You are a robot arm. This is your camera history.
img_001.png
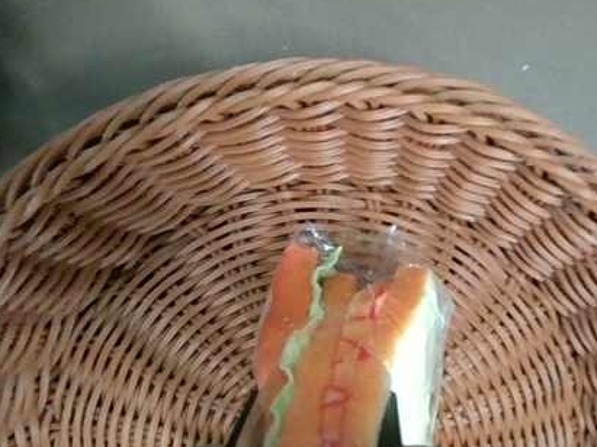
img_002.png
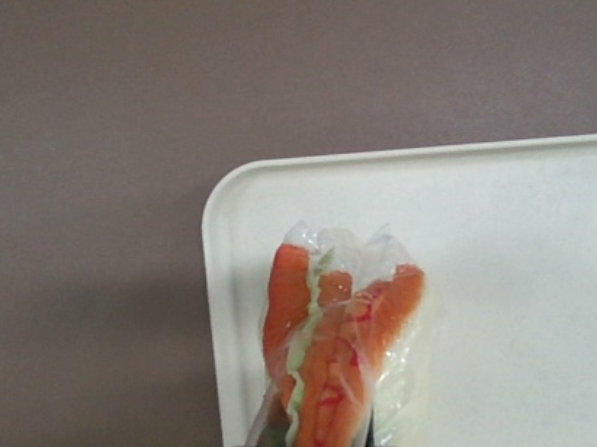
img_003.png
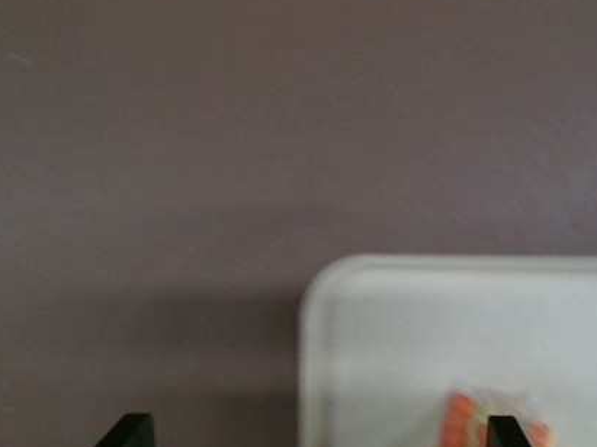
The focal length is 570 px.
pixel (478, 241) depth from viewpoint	27 centimetres
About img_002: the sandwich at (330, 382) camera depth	15 centimetres
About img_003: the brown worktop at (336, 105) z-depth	29 centimetres
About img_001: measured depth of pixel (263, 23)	23 centimetres
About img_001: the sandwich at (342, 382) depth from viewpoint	14 centimetres
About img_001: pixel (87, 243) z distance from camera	21 centimetres
